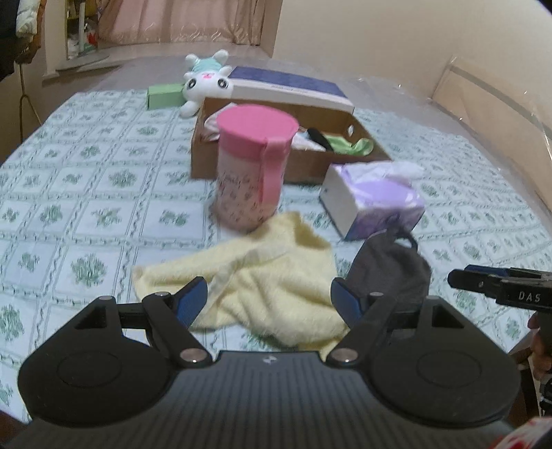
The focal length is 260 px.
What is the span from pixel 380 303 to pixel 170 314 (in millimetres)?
76

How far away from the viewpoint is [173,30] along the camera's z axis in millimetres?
1565

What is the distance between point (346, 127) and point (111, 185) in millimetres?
513

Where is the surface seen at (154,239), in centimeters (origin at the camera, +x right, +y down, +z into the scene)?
(-14.0, 2.6, 29.4)

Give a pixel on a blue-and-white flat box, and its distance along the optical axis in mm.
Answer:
(293, 88), 641 mm

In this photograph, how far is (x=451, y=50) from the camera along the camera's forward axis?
1208 mm

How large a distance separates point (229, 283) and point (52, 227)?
0.888 feet

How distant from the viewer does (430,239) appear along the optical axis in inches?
14.74

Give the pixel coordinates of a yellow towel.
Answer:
[262, 280]

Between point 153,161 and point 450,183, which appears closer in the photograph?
point 153,161

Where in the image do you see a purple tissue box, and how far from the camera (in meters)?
(373, 200), 0.315 meters

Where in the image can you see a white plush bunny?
(207, 81)

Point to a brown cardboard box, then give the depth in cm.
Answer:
(310, 167), 39.8 cm

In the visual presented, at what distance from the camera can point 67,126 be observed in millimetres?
454

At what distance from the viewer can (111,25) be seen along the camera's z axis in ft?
4.499

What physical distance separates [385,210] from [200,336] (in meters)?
0.271

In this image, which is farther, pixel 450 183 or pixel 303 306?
pixel 450 183

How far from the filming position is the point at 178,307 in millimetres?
98

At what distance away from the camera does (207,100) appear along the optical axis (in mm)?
492

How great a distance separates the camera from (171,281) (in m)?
0.250

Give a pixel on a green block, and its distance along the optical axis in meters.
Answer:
[166,96], 0.562 meters

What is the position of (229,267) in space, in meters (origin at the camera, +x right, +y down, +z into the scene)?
(-0.037, 0.046, 0.239)
